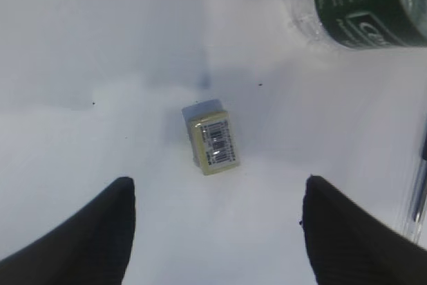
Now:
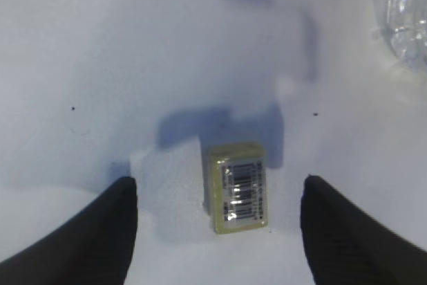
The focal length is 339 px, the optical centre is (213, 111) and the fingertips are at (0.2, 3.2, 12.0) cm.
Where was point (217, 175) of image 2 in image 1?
[198, 134]
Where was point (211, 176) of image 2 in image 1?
[195, 138]
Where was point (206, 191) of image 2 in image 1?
[193, 150]
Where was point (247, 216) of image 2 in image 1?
[224, 159]
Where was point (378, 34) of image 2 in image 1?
[292, 24]
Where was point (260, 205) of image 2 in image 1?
[232, 151]
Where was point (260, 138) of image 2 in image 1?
[225, 106]
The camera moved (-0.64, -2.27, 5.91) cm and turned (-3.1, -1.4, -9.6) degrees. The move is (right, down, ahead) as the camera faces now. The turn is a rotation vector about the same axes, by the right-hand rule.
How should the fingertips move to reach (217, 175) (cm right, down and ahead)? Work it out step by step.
In image 1: (198, 134)
Lens distortion: small
Without the rotation = (198, 134) rotated by (3.1, 1.4, 9.6) degrees = (204, 114)
Shift in y = 114 - 175 = -61 px
Pixels from centre = 114 - 111 = 3 px
Depth = (focal length * move down - pixels from centre * move ahead) / shift = (339 * (-2.27) - 3 * 5.91) / (-61) = (-769.53 - 17.73) / (-61) = -787.26 / (-61) = 12.9 cm
Right of the camera = (x - centre x) * depth / focal length = (217 - 213) * 12.9 / 339 = 0.2 cm
Down from the camera = (y - centre y) * depth / focal length = (175 - 111) * 12.9 / 339 = 2.4 cm
Offset = (right, down, depth) - fingertips = (0.2, 2.4, 12.9) - (0.2, 3.2, 12.0) = (0.0, -0.8, 0.9) cm
Between the fingers? maybe
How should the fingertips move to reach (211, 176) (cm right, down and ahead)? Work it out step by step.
In image 1: (195, 138)
Lens distortion: small
Without the rotation = (195, 138) rotated by (3.1, 1.4, 9.6) degrees = (201, 117)
Shift in y = 117 - 176 = -59 px
Pixels from centre = 117 - 111 = 6 px
Depth = (focal length * move down - pixels from centre * move ahead) / shift = (339 * (-2.27) - 6 * 5.91) / (-59) = (-769.53 - 35.46) / (-59) = -804.99 / (-59) = 13.6 cm
Right of the camera = (x - centre x) * depth / focal length = (211 - 213) * 13.6 / 339 = -0.1 cm
Down from the camera = (y - centre y) * depth / focal length = (176 - 111) * 13.6 / 339 = 2.6 cm
Offset = (right, down, depth) - fingertips = (-0.1, 2.6, 13.6) - (0.2, 3.2, 12.0) = (-0.3, -0.6, 1.6) cm
Between the fingers? no
